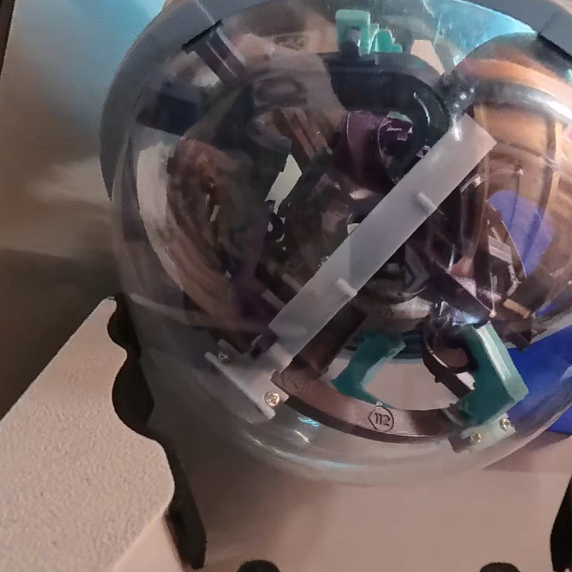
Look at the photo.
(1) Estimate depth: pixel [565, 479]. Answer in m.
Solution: 0.359 m
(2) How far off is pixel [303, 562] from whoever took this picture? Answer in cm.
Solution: 17.4 cm
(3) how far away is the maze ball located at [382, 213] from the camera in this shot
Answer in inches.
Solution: 3.5 in
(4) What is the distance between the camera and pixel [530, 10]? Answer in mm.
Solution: 85 mm
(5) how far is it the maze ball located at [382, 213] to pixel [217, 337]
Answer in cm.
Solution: 4.6 cm
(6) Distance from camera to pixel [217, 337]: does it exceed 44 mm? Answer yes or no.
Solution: Yes
